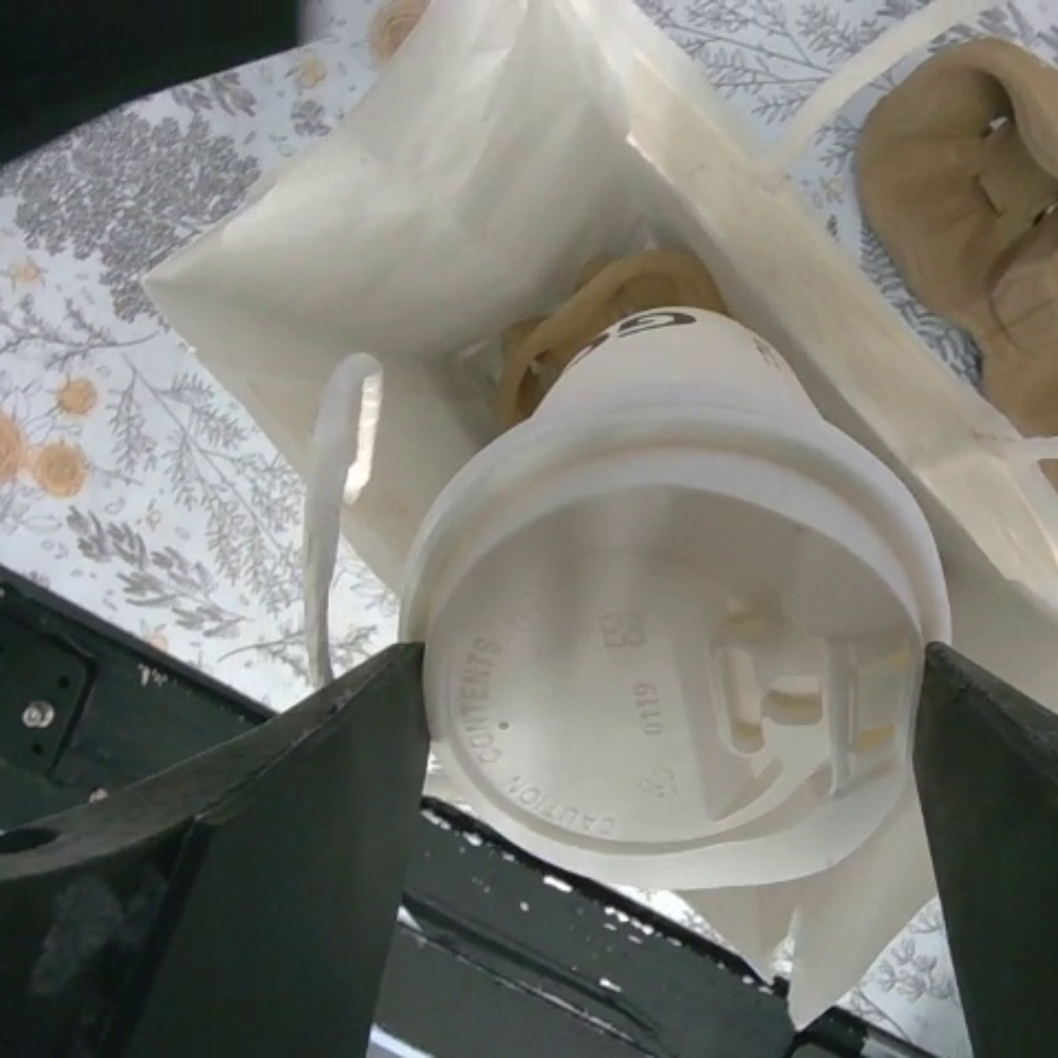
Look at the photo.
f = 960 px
**Question:** For my lab report, what is the width of the lid at (675, 611)?
**Answer:** ~7.6 centimetres

**Question:** What's the depth of the lid at (675, 611) in this frame?
**Answer:** ~13.6 centimetres

